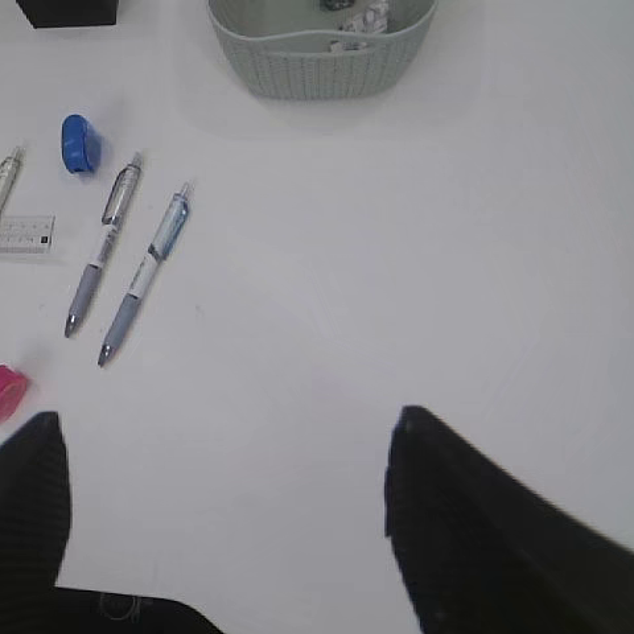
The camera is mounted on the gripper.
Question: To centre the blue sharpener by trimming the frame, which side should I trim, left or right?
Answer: right

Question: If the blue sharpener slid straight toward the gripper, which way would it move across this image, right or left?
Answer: right

